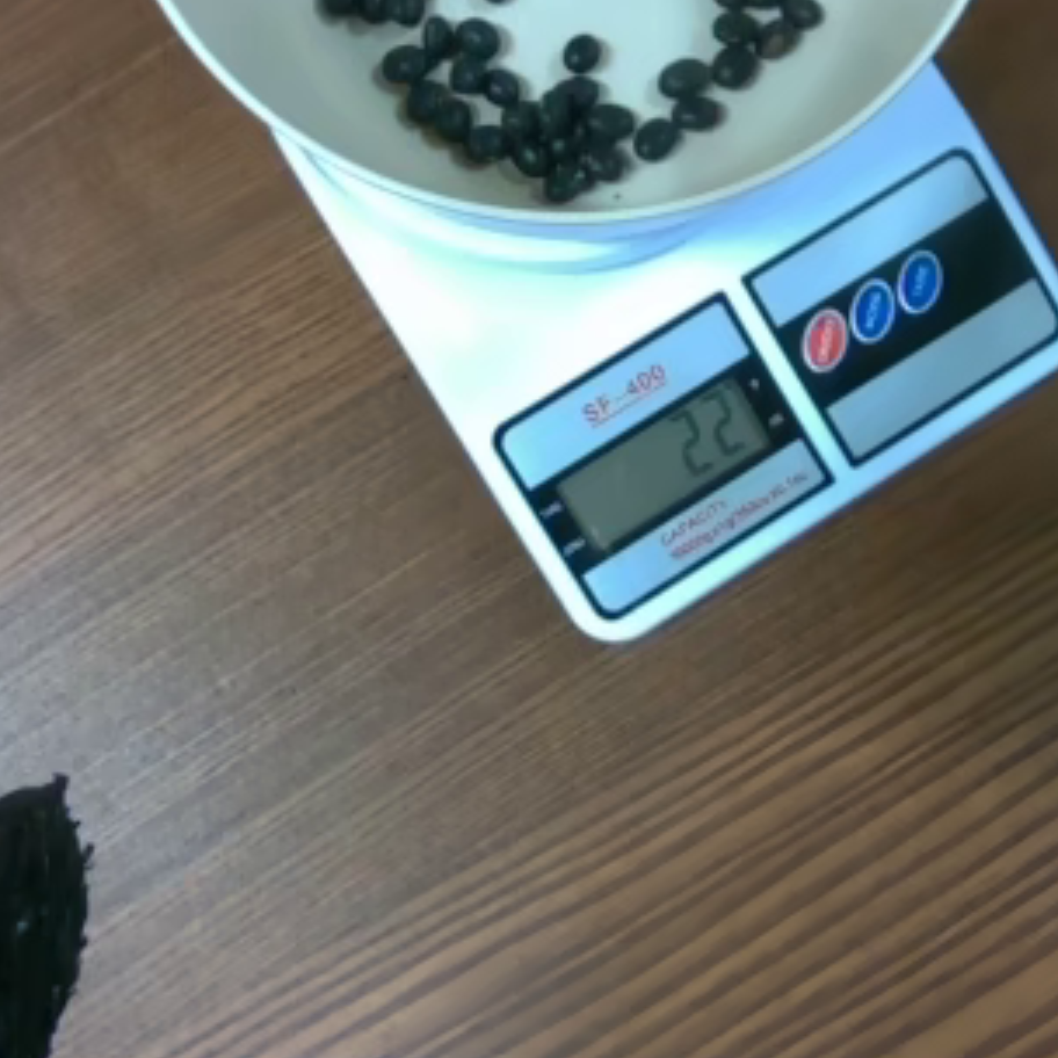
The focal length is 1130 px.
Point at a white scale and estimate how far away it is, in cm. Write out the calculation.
Location: (687, 391)
Opposite edges: (438, 406), (952, 92)
Size in the image = sqrt((952 - 438)^2 + (406 - 92)^2) = 602 px
Physical size ≈ 15.1 cm
Distance from the camera = focal length * physical size / size in the image = 1130 * 15.1 / 602 = 28.3 cm
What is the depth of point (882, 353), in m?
0.285
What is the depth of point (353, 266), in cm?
29.8
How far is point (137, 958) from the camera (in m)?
0.283
